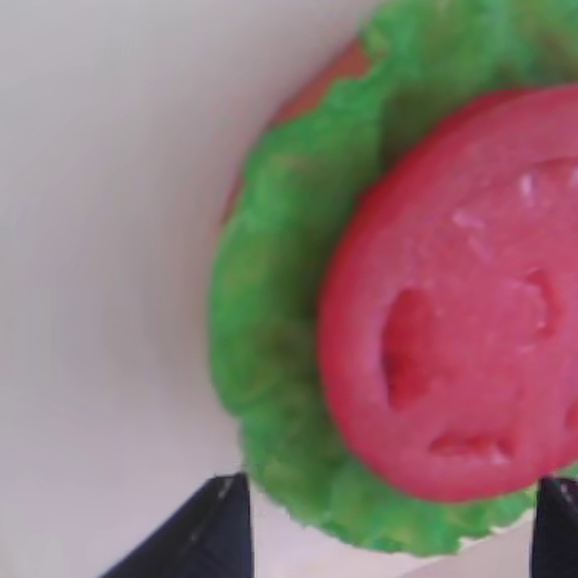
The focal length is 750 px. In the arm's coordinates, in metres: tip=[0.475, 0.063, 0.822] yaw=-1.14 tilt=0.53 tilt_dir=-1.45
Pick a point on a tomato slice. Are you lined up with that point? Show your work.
Tomato slice: pixel (515, 276)
Where the gripper would land: (359, 463)
Gap right in the image ≈ 0.029 m
Gap up in the image ≈ 0.030 m
Image right, in the arm's axes = (cos(yaw), sin(yaw)) = (cos(-1.14), sin(-1.14)) = (0.418, -0.909)
Image up, in the arm's axes = (-sin(yaw), cos(yaw)) = (0.909, 0.418)
Move = gap right × image right + gap up × image up = 0.029 × (0.418, -0.909) + 0.030 × (0.909, 0.418) = (0.039, -0.014) m
Target = tip + move = (0.475, 0.063) + (0.039, -0.014) = (0.514, 0.049) m
Distance to move = √(0.039² + (-0.014)²) = 0.041 m
Lined up (within 0.02 m)? 0.041 ≥ 0.02, so no
